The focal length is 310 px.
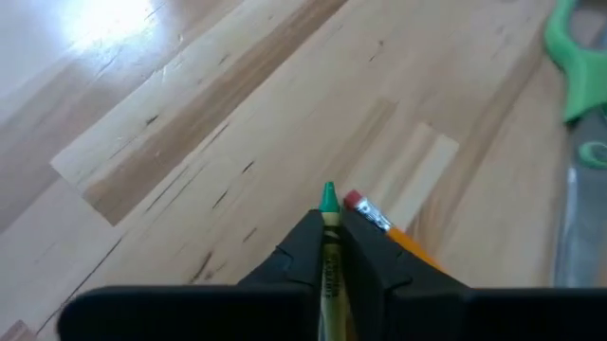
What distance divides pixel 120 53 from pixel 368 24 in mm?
118

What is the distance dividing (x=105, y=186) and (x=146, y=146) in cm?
2.1

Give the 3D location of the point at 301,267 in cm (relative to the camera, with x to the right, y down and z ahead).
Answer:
(-0.1, 2.0, 6.6)

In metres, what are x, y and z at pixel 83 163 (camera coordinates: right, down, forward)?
(-0.088, -0.004, 0.121)

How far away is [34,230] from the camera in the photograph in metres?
0.111

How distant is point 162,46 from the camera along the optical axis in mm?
143

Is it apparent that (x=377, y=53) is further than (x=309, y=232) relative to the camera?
Yes

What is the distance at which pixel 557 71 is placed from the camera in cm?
13.7

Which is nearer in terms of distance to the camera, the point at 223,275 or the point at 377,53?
the point at 223,275

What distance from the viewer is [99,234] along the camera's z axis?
0.363ft

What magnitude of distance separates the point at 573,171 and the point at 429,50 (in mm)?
77

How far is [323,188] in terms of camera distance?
0.116 meters

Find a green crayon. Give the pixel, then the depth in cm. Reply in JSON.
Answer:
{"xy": [330, 205], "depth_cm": 10.9}

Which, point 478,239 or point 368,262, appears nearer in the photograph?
point 368,262

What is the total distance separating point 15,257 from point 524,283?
0.177 m

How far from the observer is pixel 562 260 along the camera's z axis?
0.105 m

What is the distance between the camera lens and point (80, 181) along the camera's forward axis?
118 millimetres

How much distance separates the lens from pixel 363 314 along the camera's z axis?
7.9 centimetres
